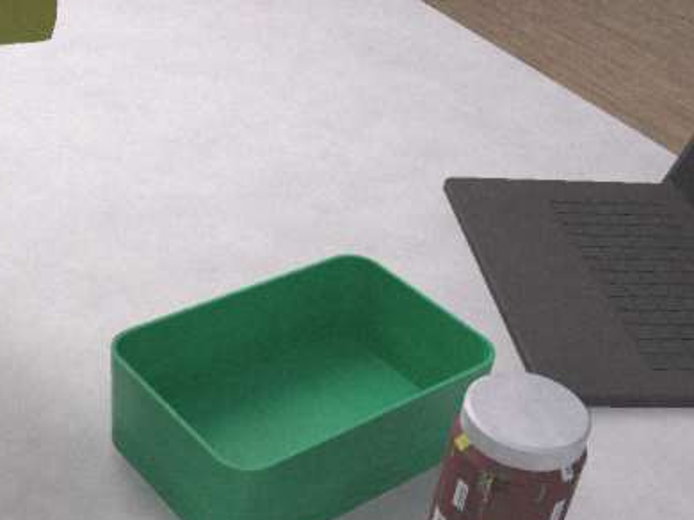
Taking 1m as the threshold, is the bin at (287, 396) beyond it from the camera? no
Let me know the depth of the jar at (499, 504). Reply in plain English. 0.512m from the camera.
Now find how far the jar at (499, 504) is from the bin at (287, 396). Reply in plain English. Approximately 0.245m.
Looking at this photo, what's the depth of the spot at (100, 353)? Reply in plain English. Roughly 0.745m.
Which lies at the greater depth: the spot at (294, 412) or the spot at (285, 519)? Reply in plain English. The spot at (294, 412) is farther.
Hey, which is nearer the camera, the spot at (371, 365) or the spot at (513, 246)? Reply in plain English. Looks like the spot at (371, 365).
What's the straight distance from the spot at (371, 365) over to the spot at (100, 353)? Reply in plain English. 0.196m
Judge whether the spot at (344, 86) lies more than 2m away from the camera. no
